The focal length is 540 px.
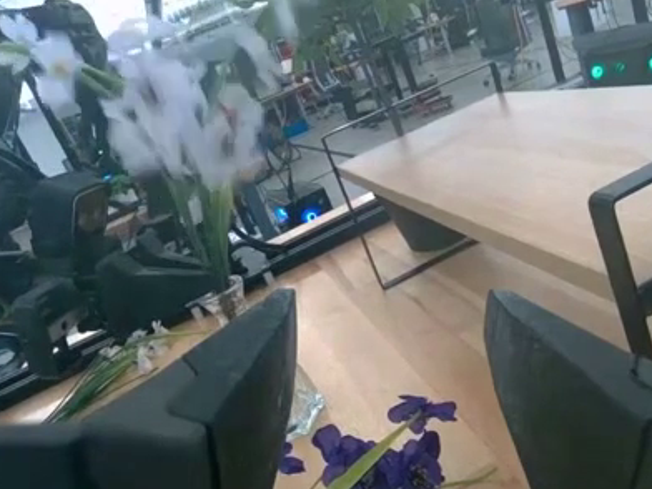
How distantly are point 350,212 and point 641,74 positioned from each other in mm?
3051

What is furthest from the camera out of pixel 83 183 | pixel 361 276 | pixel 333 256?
pixel 333 256

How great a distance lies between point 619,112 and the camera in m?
0.342

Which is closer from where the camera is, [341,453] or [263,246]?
[341,453]

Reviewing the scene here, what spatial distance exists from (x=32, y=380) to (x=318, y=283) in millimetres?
408

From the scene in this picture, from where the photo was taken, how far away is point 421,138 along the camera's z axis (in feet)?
1.697

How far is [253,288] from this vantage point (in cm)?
74.8

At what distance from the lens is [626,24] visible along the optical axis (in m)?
3.160

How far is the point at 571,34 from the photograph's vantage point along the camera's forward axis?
130.59 inches

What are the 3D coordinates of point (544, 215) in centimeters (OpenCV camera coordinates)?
(10.4, -1.4, 24.8)

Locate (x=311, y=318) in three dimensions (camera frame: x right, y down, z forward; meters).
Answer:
(-0.015, 0.082, 0.601)

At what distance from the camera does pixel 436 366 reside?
16.88 inches

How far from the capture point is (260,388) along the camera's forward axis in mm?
74

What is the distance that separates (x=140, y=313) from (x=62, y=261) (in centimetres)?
6.6

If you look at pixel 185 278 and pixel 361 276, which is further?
pixel 361 276

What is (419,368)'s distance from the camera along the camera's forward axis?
0.436 meters

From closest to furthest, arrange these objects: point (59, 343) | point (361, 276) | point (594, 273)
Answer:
1. point (594, 273)
2. point (59, 343)
3. point (361, 276)

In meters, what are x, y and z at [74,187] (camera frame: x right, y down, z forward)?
(-0.179, -0.041, 0.383)

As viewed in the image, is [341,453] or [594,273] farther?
[341,453]

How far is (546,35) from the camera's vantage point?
340.4 centimetres

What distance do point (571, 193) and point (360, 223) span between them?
1.809 feet

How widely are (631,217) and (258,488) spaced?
0.198 metres

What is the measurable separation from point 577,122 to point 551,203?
5.51 inches
